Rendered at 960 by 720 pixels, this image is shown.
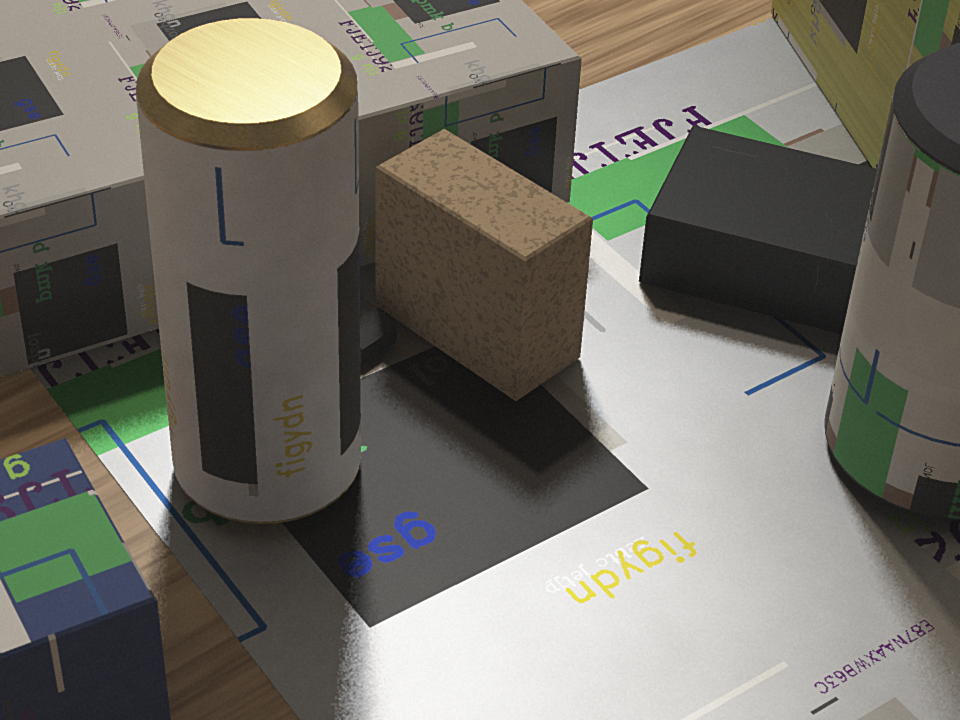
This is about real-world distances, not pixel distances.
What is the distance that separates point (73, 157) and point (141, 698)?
0.599 ft

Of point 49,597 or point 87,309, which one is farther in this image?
point 87,309

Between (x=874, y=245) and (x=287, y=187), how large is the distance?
0.520 feet

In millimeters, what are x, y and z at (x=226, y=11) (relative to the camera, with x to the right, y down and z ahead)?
(-81, -112, 624)

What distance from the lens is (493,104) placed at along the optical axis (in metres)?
0.606

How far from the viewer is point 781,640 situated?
51.2 centimetres

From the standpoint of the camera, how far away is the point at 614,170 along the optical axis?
2.183 feet

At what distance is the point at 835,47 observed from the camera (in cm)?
68.8

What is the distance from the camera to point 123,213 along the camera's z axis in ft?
1.841

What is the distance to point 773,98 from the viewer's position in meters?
0.702

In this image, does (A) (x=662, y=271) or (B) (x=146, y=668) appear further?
(A) (x=662, y=271)

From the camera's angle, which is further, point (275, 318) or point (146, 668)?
point (275, 318)

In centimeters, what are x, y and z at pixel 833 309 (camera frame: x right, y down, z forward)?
(10.9, -1.6, 59.9)

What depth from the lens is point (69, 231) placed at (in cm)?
55.6

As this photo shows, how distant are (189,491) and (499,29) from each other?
18.7 cm

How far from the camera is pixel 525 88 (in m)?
0.608

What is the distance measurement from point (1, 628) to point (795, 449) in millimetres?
246
